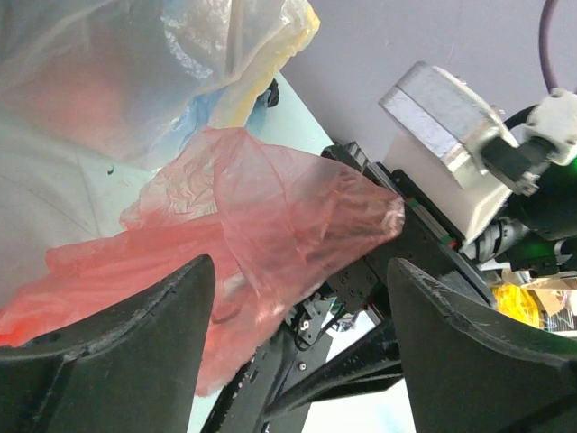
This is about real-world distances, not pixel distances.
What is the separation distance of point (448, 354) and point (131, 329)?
67mm

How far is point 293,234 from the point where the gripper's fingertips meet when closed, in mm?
54

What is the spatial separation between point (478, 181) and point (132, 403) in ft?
0.449

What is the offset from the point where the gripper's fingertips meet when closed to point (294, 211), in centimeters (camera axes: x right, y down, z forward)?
(-0.1, -2.1, 5.3)

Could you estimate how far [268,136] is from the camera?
608mm

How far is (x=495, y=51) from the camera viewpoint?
54.0 centimetres

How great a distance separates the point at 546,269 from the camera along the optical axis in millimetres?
246

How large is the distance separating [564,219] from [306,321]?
402mm

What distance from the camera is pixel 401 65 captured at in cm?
60.5

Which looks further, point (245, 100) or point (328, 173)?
point (245, 100)

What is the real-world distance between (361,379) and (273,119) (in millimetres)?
493

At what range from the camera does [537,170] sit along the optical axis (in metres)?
0.122

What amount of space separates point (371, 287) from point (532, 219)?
0.093 metres

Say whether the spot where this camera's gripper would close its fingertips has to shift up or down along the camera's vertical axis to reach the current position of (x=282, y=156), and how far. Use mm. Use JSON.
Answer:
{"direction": "up", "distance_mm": 50}

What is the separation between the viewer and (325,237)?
197mm

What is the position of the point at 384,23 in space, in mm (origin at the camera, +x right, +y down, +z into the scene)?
(142, -285, 564)

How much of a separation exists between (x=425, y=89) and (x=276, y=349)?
43.9 centimetres

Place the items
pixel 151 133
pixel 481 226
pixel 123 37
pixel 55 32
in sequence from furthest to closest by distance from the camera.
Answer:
pixel 151 133 → pixel 123 37 → pixel 55 32 → pixel 481 226

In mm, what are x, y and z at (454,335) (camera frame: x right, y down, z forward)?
(34, 24, 78)

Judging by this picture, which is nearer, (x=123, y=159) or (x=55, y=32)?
(x=55, y=32)

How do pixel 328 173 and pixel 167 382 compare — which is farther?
pixel 328 173

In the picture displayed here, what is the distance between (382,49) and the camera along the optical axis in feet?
1.955

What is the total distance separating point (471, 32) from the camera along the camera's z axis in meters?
0.534

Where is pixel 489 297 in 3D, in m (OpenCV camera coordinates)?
(0.083, 0.034, 0.157)

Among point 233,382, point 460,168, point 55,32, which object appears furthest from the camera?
point 233,382

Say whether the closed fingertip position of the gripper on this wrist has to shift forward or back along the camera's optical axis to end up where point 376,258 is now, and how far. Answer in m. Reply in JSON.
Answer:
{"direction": "forward", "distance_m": 0.053}

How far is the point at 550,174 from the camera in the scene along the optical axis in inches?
7.24
